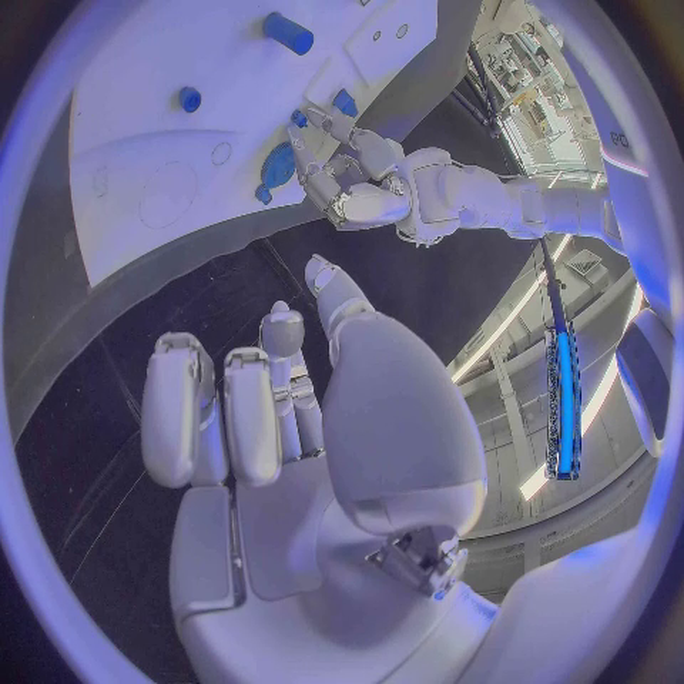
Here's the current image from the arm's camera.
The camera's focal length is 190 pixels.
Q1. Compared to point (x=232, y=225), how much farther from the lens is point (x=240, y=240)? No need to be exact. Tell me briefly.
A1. Around 37 millimetres deeper.

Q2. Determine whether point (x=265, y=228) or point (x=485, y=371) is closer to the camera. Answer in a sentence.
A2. That's point (x=265, y=228).

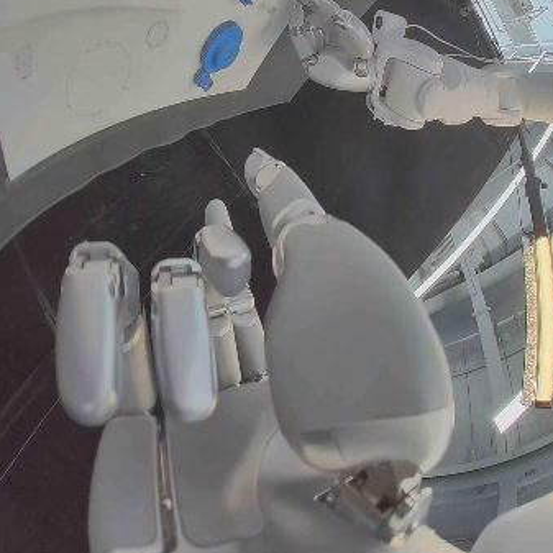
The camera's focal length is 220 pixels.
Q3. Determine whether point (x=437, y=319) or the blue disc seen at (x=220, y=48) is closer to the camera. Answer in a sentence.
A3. That's the blue disc seen at (x=220, y=48).

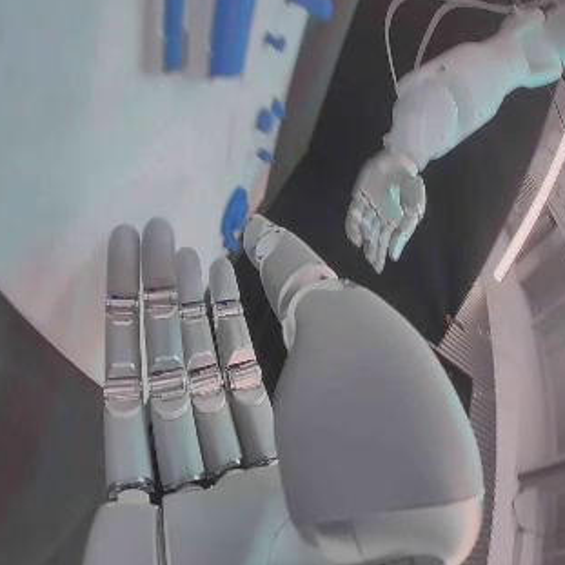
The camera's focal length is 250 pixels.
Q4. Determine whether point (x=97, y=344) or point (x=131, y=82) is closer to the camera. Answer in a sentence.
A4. That's point (x=131, y=82).

